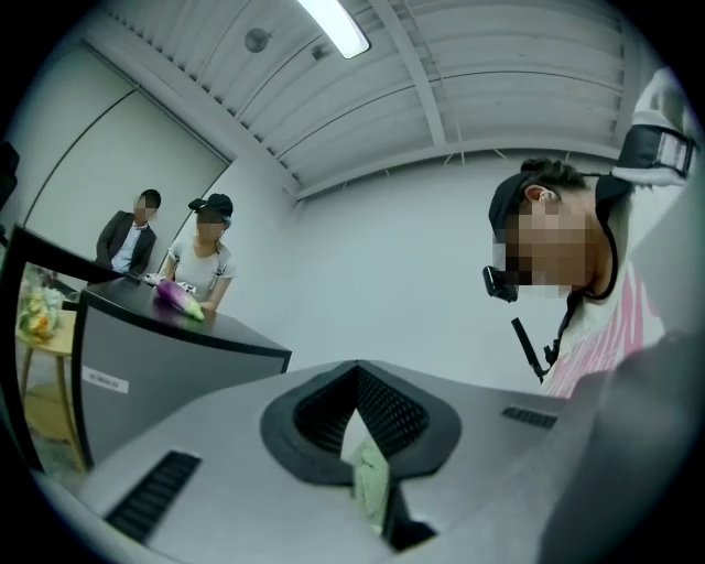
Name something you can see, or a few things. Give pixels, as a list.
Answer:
- thin pale green strip [369, 480]

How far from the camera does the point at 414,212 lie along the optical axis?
1.031m

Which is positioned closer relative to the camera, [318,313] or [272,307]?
[318,313]

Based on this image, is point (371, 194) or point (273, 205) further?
point (273, 205)

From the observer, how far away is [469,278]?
722 millimetres

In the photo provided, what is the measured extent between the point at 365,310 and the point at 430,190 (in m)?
0.948

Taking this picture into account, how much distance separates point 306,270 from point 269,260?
0.587 m

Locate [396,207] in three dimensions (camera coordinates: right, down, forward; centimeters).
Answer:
(31.2, -53.5, 113.1)

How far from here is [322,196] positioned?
67.97 inches

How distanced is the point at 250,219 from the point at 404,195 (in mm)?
1425

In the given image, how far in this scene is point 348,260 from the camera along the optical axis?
1150mm

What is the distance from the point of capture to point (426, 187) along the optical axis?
1060 mm

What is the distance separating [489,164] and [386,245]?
1007mm

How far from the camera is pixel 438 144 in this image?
36.34 inches

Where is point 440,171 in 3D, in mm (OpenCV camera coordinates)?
(666, -843, 1055)

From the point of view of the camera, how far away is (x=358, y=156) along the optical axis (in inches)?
53.73

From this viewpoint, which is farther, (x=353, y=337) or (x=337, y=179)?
(x=337, y=179)

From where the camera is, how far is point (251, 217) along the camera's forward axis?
144.5 centimetres
